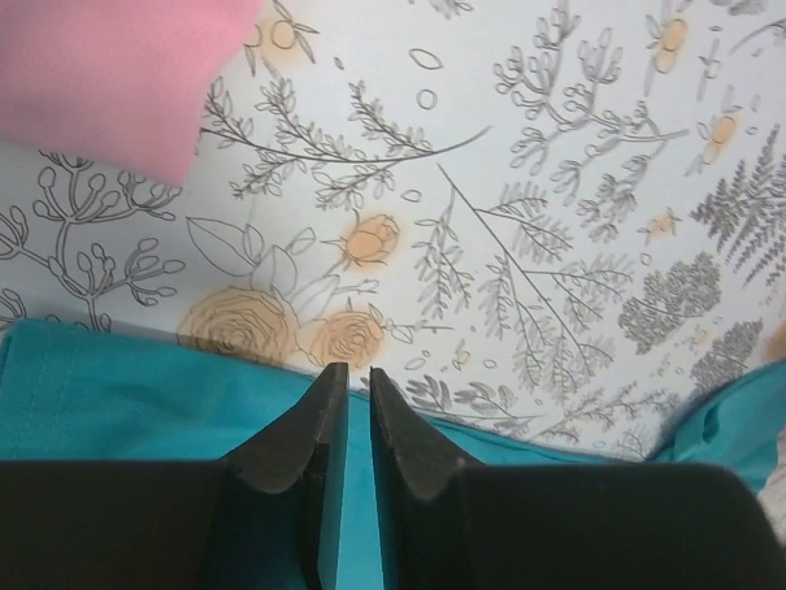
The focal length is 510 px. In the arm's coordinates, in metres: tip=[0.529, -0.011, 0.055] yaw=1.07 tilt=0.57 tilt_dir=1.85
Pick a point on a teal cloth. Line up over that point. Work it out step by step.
Teal cloth: pixel (74, 393)
Spot straight below the gripper: (312, 322)
Offset right in the picture ≈ -0.076 m
Offset up in the picture ≈ -0.002 m
Picture right, in the arm's axes = (cos(yaw), sin(yaw)) = (cos(1.07), sin(1.07)) = (0.480, 0.877)
Picture up, in the arm's axes = (-sin(yaw), cos(yaw)) = (-0.877, 0.480)
Move = offset right × picture right + offset up × picture up = -0.076 × (0.480, 0.877) + (-0.002) × (-0.877, 0.480) = (-0.035, -0.068) m
Target = tip + move = (0.529, -0.011) + (-0.035, -0.068) = (0.494, -0.079) m
Length of the move = √((-0.035)² + (-0.068)²) = 0.076 m
Lined up before the move (within 0.02 m)? 0.076 ≥ 0.02, so no
